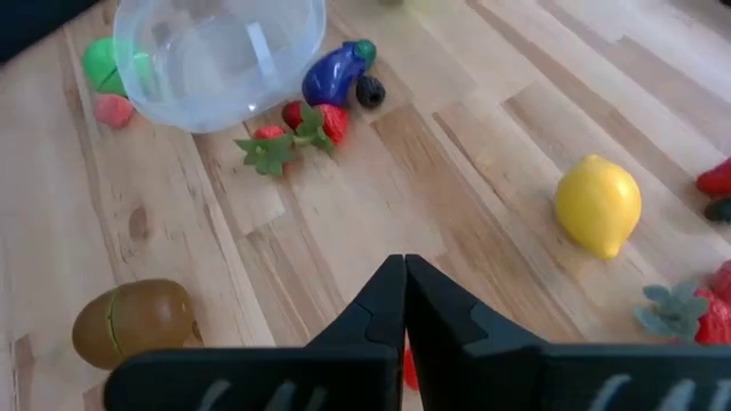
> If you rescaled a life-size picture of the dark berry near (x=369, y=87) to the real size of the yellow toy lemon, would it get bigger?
yes
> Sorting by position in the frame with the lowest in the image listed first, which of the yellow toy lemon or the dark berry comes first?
the yellow toy lemon
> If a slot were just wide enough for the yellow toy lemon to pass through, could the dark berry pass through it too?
yes
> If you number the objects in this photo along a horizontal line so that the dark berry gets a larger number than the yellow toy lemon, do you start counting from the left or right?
right
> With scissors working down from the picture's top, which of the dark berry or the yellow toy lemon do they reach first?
the dark berry
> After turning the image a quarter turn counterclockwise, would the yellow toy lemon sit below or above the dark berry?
above
